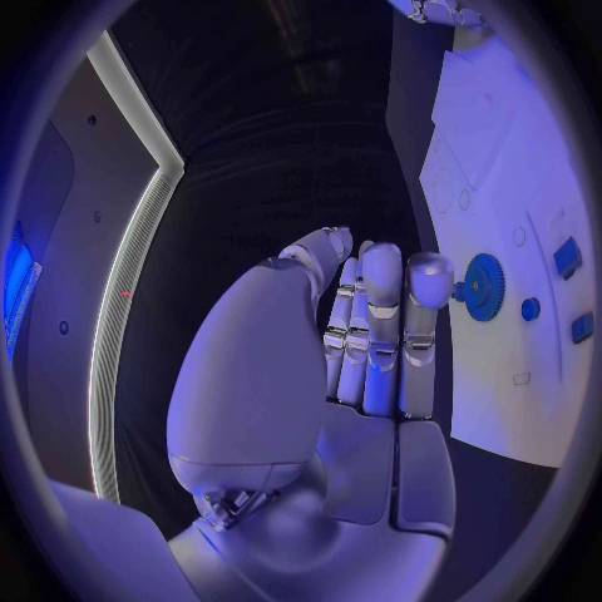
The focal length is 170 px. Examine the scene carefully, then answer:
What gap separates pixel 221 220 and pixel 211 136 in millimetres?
816

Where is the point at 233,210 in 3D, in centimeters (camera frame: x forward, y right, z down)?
(91.0, -41.5, -43.8)

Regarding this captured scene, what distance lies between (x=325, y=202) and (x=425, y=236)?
1.916 feet

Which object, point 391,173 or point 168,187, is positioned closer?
point 391,173

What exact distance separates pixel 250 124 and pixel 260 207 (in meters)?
0.68

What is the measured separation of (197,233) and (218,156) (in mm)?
631

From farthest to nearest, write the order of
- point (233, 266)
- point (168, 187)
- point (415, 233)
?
point (168, 187) → point (233, 266) → point (415, 233)

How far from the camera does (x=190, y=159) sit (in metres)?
1.24

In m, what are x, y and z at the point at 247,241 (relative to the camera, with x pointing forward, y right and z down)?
(0.829, -0.288, -0.250)

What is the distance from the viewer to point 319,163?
2.728 feet

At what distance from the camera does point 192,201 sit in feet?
3.47

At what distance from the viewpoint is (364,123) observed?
79.9 centimetres

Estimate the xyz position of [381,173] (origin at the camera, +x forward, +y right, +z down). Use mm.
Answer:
(739, 409, -537)

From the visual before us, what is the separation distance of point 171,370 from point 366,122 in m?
1.68

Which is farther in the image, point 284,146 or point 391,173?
point 284,146

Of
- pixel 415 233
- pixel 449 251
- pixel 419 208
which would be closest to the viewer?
pixel 449 251

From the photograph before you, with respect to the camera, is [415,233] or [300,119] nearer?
[415,233]

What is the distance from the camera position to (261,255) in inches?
30.88

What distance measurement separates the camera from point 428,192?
0.25 meters

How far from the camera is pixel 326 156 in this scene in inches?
32.69

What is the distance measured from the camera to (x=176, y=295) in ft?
2.88

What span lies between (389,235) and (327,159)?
1.612ft

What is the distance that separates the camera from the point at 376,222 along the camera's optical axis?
69.8cm
